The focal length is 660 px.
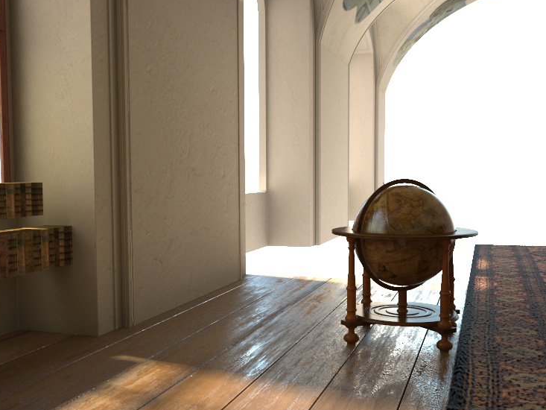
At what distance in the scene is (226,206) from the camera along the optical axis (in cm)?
889

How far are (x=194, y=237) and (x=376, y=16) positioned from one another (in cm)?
1081

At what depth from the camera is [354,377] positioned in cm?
485

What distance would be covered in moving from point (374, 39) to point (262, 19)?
8028mm

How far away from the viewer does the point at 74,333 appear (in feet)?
20.1

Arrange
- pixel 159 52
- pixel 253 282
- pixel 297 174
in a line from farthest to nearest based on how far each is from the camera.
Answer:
1. pixel 297 174
2. pixel 253 282
3. pixel 159 52

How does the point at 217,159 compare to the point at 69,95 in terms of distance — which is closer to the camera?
the point at 69,95

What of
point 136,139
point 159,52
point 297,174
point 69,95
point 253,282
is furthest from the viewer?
point 297,174

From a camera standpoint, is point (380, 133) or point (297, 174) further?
point (380, 133)

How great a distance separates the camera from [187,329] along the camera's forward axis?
6.35 metres

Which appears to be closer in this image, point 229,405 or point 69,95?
point 229,405

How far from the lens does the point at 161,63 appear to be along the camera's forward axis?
23.1ft

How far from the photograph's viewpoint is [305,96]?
44.1ft

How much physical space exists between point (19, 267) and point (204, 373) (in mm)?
1814

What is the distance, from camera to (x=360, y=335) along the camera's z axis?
20.1 ft

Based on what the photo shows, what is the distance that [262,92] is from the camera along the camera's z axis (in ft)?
44.7

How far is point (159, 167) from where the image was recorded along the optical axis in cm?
703

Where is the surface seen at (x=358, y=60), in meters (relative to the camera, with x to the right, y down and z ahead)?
(2.67, -4.53, 20.96)

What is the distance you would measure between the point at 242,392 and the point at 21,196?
2498mm

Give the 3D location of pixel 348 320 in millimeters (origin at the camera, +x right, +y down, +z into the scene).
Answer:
(660, 1002, 5768)

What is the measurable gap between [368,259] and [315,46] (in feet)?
28.8

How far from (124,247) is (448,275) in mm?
3033

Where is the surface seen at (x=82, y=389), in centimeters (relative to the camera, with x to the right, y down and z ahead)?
(-133, 129, 453)
